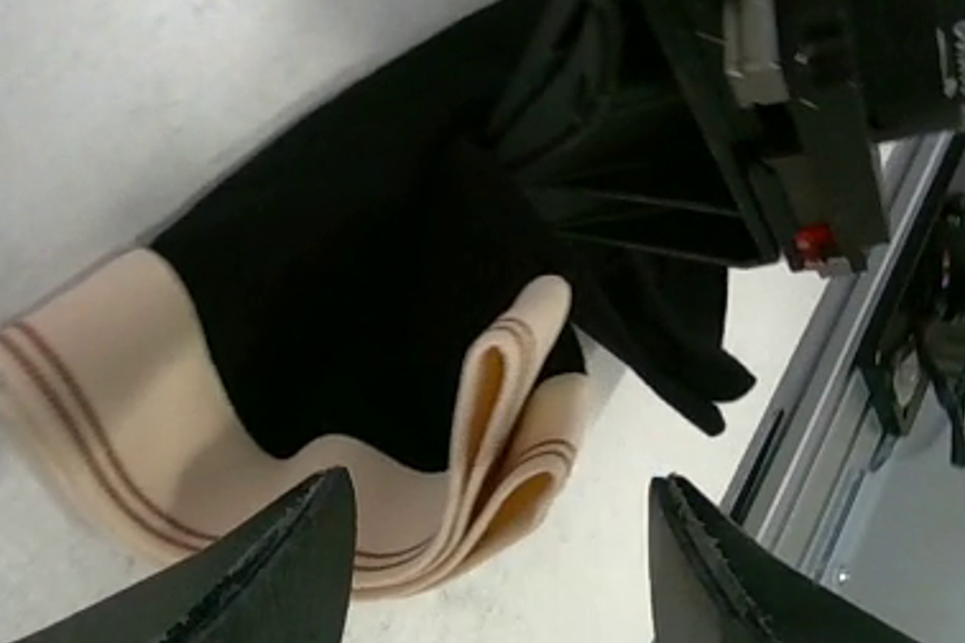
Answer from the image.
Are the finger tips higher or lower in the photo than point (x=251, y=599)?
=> higher
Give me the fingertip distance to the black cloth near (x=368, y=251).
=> 92 millimeters
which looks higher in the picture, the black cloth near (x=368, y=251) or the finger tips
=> the black cloth near (x=368, y=251)
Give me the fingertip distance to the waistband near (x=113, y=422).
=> 81 millimeters
